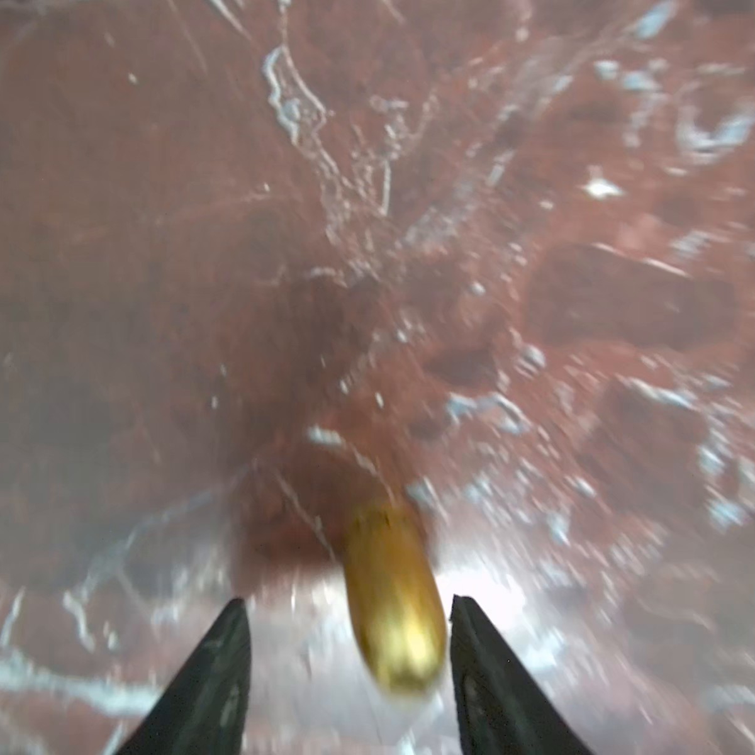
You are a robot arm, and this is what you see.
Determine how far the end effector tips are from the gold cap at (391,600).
2.4 cm.

